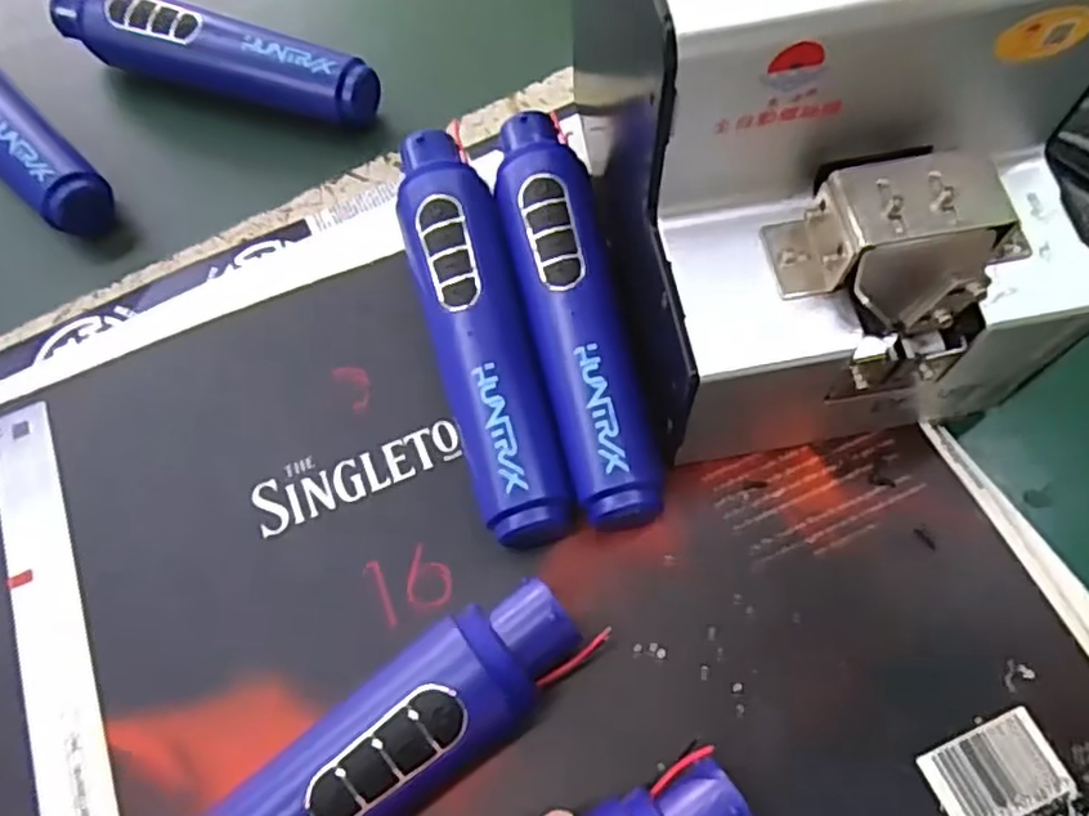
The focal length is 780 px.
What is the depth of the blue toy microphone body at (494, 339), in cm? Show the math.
Opposite edges: (423, 130), (536, 545)
Actual size ≈ 16.7 cm
Size in pixels = √((536 − 423)² + (545 − 130)²) = 430 px
Depth = focal length × actual size / size in pixels = 780 × 16.7 / 430 = 30.3 cm
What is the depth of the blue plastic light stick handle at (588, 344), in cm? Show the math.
Opposite edges: (523, 113), (634, 526)
Actual size ≈ 16.6 cm
Size in pixels = √((634 − 523)² + (526 − 113)²) = 428 px
Depth = focal length × actual size / size in pixels = 780 × 16.6 / 428 = 30.3 cm
